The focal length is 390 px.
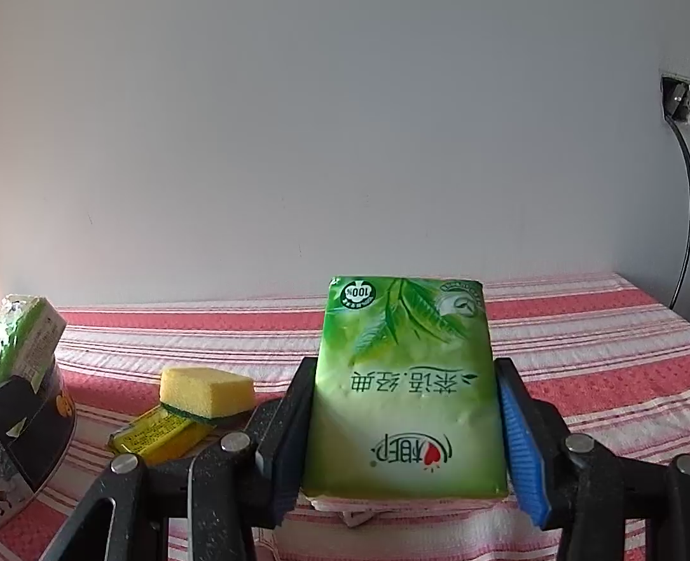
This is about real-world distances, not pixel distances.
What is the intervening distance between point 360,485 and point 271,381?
27.0 cm

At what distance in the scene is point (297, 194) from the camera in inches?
20.00

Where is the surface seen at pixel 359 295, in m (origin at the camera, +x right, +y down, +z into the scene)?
(0.005, 0.005, 0.123)

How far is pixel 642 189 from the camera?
43.5cm

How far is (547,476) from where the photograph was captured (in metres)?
0.07

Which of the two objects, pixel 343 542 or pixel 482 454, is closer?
pixel 482 454

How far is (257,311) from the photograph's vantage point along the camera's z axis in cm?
53.1

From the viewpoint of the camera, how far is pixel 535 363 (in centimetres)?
31.4

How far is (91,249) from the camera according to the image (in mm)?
522

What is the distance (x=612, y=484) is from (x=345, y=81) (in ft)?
1.60

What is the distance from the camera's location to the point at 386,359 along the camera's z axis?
0.11m

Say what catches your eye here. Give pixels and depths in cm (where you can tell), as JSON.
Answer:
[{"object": "yellow packet", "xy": [159, 432], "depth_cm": 24.1}, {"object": "tin", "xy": [51, 438]}, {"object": "cloth", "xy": [655, 400], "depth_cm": 22.2}, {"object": "leaf pack", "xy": [407, 387], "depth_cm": 10.2}]

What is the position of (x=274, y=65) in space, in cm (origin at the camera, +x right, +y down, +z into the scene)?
(-10.2, -27.9, 45.6)

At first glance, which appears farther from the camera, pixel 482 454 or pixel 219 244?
pixel 219 244

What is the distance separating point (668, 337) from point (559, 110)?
1.035ft

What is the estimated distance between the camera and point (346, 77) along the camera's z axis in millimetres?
444

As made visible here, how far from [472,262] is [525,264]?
77mm
